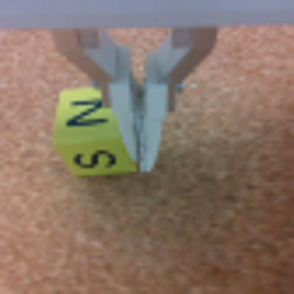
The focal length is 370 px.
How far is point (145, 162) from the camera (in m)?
0.249
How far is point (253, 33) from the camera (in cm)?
24.1
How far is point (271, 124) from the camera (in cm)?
20.1
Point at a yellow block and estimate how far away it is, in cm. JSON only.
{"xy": [85, 134], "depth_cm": 21.8}
